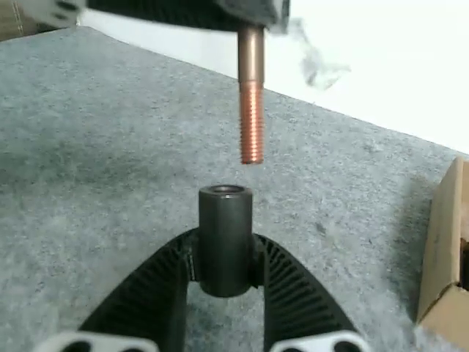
The short black cylindrical metal sleeve: how wide? Use inches.
Answer:
0.8
Estimate the distance between the camera and the short black cylindrical metal sleeve. Use inches.
Answer:
4.4
Actual length of the short black cylindrical metal sleeve, please. Use inches.
Answer:
1.5
